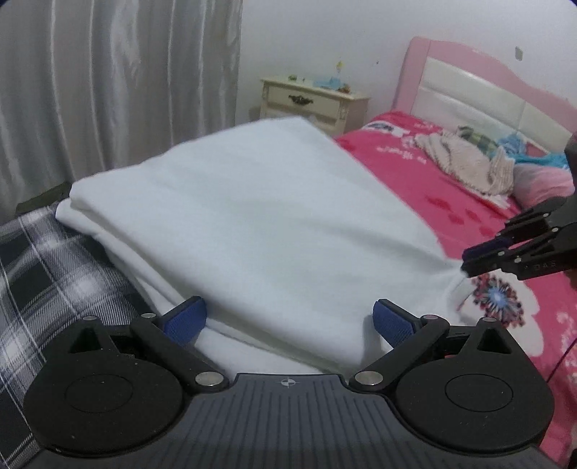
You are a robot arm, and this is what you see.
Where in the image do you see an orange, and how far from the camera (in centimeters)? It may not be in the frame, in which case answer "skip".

skip

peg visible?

No

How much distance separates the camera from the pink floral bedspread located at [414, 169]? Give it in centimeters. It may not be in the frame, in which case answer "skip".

69.1 centimetres

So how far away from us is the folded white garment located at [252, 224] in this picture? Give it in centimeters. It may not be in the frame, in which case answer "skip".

17.7 centimetres

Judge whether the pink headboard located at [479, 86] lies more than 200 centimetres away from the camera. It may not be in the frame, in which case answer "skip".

No

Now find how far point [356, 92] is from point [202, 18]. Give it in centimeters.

91.4 centimetres

